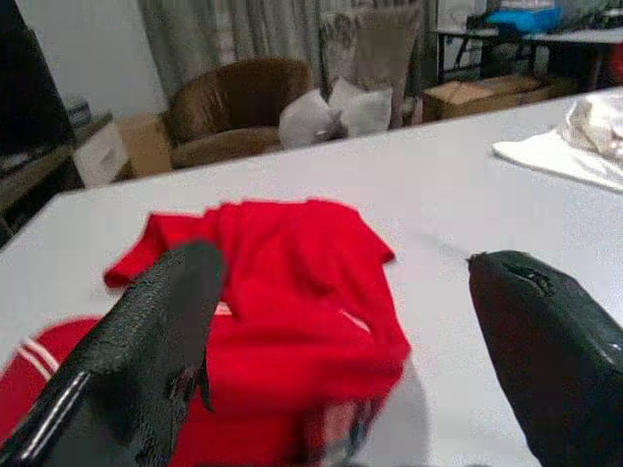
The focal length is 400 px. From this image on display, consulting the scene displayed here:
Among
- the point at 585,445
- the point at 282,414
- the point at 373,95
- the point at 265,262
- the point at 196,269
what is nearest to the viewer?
the point at 585,445

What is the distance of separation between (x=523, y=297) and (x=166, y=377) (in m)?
0.067

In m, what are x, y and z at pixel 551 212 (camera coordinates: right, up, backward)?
(0.244, 0.021, -0.406)

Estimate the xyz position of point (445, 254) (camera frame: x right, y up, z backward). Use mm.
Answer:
(123, -19, -371)

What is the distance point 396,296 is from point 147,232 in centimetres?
26.6

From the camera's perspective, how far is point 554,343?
2.66 inches

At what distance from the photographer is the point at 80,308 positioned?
0.380 metres

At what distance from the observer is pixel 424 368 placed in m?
0.264

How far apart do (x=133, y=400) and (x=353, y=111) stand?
1347mm

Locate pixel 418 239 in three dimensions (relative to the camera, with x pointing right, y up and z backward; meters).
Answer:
(0.106, -0.006, -0.398)

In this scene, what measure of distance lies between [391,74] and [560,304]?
4.513 ft

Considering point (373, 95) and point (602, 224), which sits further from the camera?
point (373, 95)

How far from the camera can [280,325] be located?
0.656 ft

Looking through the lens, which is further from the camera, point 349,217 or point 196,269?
point 349,217

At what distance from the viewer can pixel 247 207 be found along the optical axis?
0.405 metres

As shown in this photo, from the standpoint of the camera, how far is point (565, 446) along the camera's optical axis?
67 mm

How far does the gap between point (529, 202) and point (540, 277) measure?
40.6 cm

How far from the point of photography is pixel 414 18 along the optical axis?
1227mm

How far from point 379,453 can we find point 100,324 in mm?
203

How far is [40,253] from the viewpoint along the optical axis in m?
0.491

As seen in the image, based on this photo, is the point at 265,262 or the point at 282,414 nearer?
the point at 282,414

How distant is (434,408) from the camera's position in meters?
0.239

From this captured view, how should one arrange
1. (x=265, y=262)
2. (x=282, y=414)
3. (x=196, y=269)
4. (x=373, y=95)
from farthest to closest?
(x=373, y=95) → (x=265, y=262) → (x=282, y=414) → (x=196, y=269)
